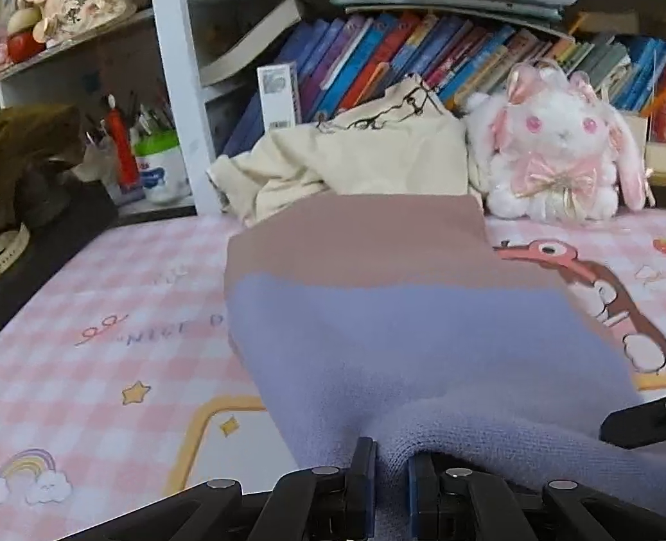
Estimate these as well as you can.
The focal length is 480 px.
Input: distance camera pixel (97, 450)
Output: Roughly 0.297 metres from the viewpoint.
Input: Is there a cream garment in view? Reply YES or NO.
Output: YES
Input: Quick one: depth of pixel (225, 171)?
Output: 0.565 metres from the camera.
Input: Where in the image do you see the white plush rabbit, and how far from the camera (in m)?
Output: (560, 154), 0.458 metres
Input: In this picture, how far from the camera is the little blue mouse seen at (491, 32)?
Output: I can't spot any little blue mouse.
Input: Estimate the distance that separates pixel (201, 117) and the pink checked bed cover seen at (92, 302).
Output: approx 0.265 metres
